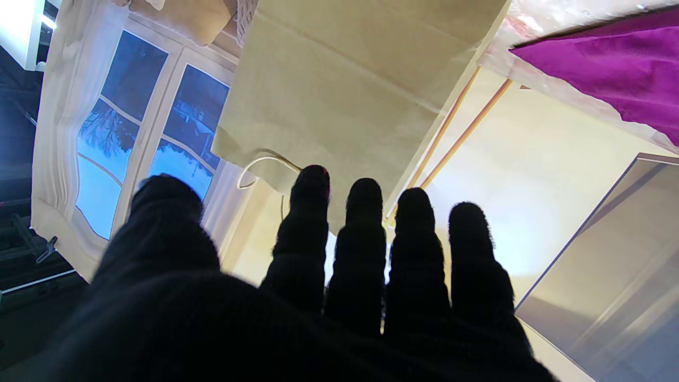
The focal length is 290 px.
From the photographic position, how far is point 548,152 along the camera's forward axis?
1.876 ft

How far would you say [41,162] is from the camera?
107.9 centimetres

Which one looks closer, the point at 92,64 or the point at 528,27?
the point at 528,27

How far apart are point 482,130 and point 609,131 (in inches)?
8.53

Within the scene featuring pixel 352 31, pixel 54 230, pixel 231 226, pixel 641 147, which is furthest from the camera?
pixel 54 230

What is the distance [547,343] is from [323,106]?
67.0cm

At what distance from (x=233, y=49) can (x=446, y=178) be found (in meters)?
0.651

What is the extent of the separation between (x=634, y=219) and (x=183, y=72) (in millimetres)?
1102

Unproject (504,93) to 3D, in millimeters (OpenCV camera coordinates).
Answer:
(331, -190, 590)

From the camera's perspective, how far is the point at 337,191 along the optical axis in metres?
0.278

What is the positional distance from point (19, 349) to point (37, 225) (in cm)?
172.3

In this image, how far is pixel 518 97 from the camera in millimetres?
581

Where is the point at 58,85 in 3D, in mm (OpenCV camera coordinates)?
(-972, -345, 974)

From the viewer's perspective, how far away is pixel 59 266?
2.504m

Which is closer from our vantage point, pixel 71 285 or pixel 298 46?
pixel 298 46

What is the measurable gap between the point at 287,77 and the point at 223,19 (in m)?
0.653

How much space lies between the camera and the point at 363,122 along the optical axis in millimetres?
260

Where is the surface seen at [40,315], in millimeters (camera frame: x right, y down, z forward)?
(-2459, 1053, 2315)

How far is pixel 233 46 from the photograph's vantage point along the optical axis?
0.784 metres

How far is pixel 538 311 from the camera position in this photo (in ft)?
1.928

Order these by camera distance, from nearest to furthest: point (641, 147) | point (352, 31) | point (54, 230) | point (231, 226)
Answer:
point (352, 31)
point (641, 147)
point (231, 226)
point (54, 230)

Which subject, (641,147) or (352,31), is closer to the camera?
(352,31)

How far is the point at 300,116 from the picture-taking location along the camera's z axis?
28.1 centimetres
